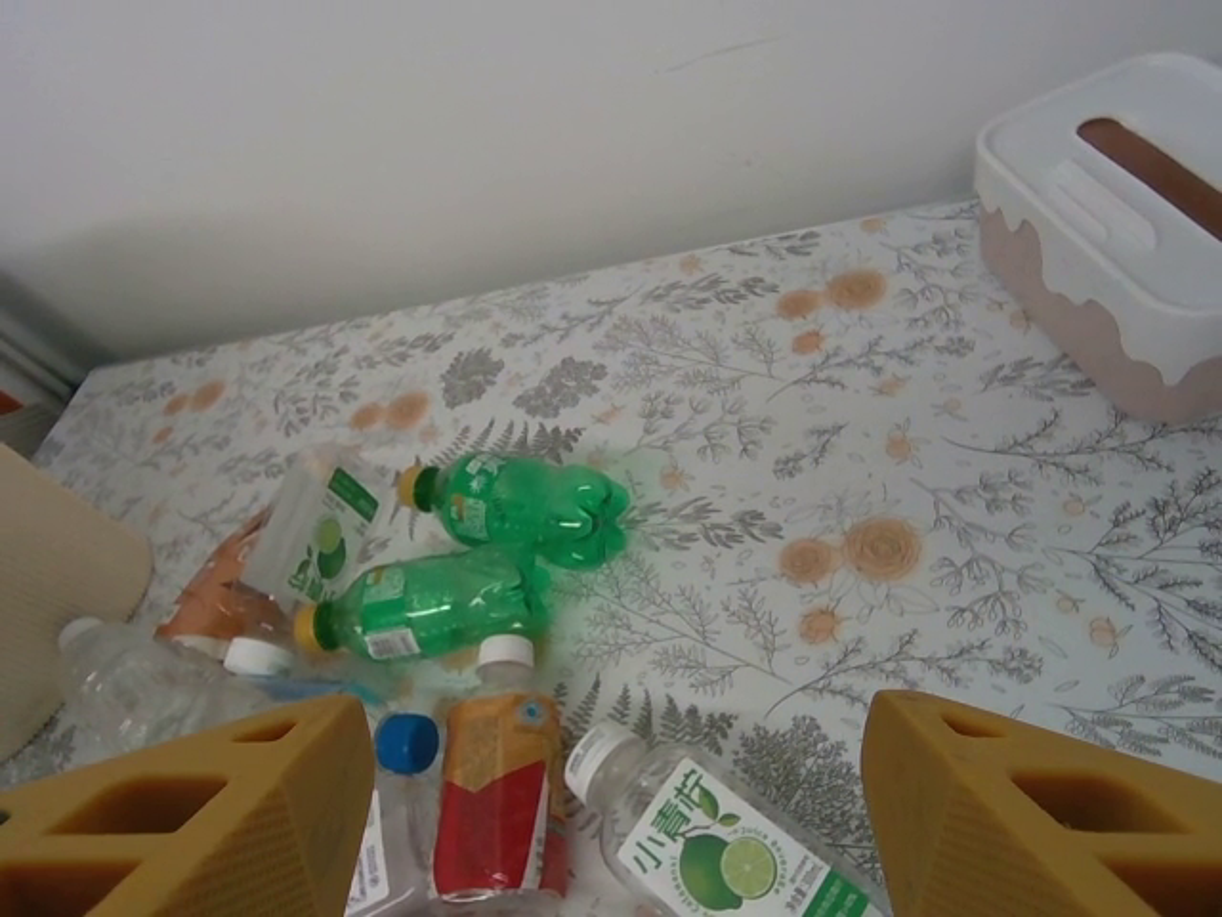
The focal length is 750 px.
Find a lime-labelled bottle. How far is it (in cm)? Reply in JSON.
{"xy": [489, 497], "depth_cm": 44.8}
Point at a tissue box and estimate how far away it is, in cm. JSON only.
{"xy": [1096, 176], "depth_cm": 39.3}
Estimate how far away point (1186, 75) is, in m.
0.41
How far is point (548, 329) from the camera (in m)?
0.61
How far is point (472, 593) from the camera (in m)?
0.42
